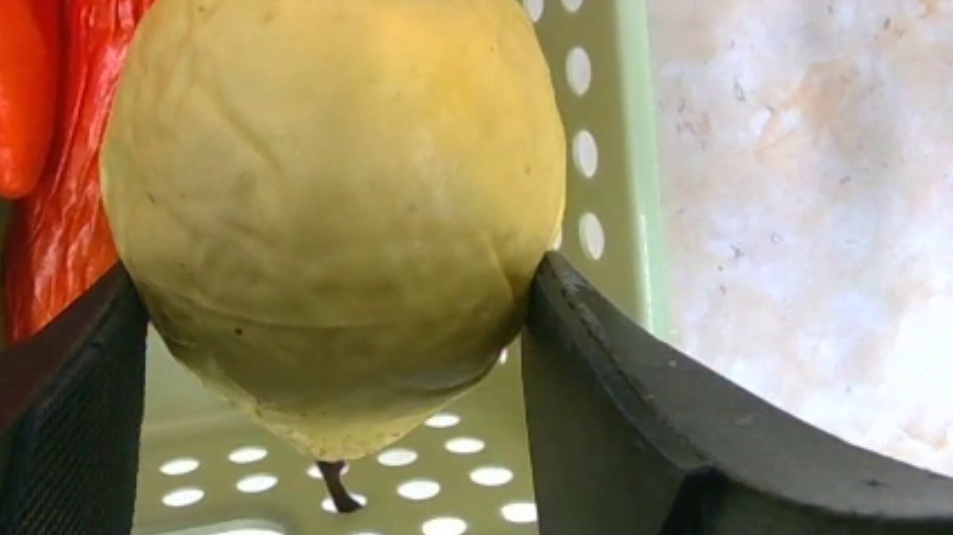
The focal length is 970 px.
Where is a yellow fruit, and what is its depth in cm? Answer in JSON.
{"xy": [338, 135], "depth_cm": 11.2}
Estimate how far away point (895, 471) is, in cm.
7.0
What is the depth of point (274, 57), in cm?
11.3
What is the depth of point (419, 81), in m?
0.114
